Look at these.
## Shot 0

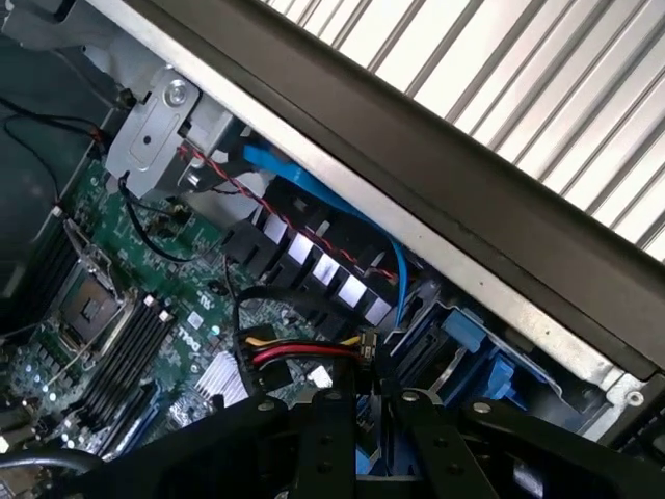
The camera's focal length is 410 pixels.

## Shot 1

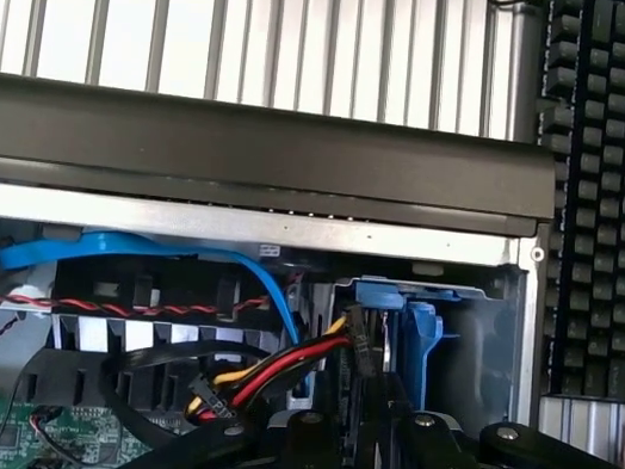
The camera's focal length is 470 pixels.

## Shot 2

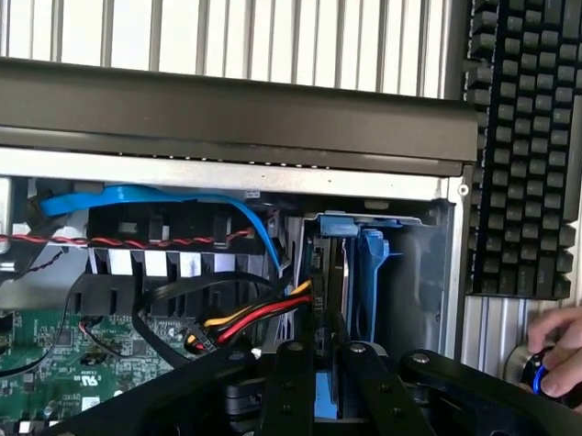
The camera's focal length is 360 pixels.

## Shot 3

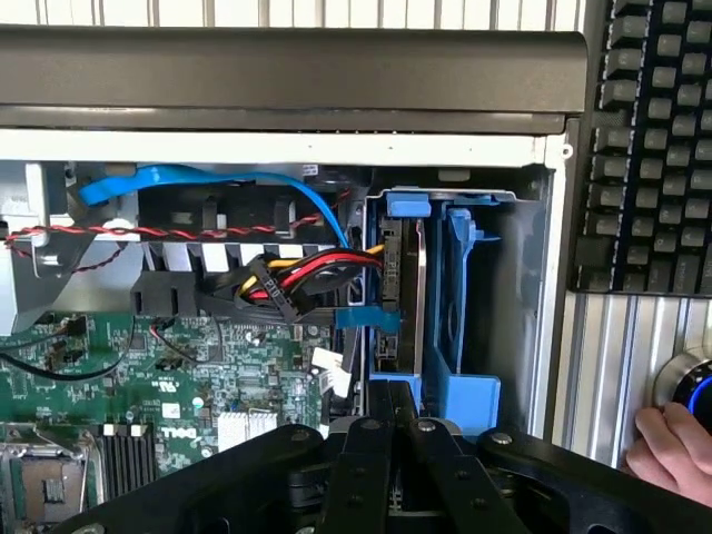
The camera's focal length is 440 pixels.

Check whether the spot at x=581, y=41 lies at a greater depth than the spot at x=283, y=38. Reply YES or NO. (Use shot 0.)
YES
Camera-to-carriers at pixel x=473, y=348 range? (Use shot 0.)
about 0.160 m
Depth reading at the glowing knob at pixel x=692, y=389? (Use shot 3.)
about 0.326 m
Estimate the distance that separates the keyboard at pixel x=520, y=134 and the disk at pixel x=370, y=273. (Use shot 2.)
about 0.223 m
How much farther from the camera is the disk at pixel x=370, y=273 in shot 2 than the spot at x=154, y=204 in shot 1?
0.049 m
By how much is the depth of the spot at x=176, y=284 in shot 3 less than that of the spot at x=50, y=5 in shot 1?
0.089 m
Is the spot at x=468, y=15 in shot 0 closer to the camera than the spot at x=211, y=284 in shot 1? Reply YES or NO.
NO
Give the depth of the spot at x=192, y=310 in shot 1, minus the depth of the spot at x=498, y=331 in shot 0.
0.042 m
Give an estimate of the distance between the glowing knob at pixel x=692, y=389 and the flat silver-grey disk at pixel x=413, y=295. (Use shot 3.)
about 0.283 m
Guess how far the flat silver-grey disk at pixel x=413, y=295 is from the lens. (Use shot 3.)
about 0.180 m
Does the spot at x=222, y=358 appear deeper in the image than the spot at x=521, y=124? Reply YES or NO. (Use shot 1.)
NO
